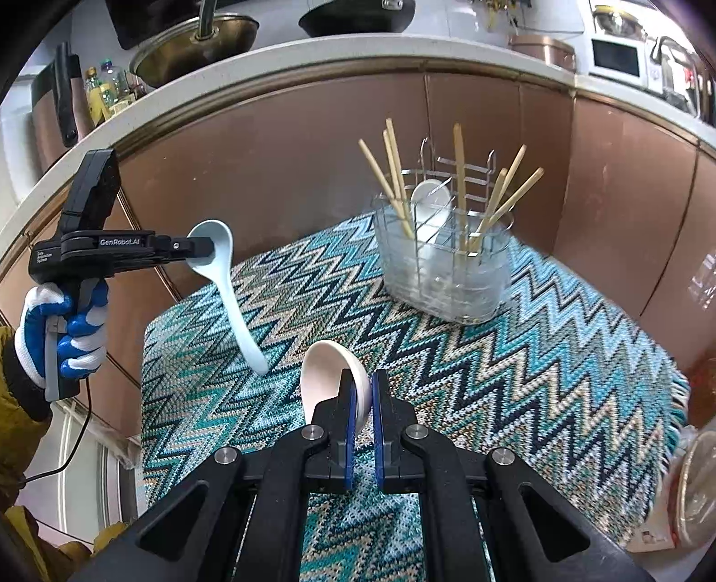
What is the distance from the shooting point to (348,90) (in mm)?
379

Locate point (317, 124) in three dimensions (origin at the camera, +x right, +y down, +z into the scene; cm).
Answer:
(-6.7, -27.5, 39.8)

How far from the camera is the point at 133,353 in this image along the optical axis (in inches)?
18.55

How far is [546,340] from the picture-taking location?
24.8 centimetres

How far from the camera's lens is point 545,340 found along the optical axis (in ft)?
0.814

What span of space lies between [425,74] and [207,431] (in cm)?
64.1

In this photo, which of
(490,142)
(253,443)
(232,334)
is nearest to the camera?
(253,443)

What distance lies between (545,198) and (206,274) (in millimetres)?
946

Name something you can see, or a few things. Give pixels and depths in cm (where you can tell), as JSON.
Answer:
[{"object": "cream ceramic soup spoon", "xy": [326, 369], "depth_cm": 13.1}, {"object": "clear wire-framed utensil holder", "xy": [444, 269]}]

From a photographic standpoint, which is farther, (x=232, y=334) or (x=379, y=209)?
(x=232, y=334)

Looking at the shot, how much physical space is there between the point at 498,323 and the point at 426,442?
0.253m

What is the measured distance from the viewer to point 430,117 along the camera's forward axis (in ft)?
1.500

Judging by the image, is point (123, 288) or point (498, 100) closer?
point (123, 288)

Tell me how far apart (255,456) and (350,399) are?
3.9 cm

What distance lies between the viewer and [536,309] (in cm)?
28.3

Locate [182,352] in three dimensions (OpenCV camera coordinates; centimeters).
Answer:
(-24.1, 8.1, 32.2)

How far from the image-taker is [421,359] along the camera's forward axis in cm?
26.3

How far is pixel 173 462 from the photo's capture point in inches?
7.89
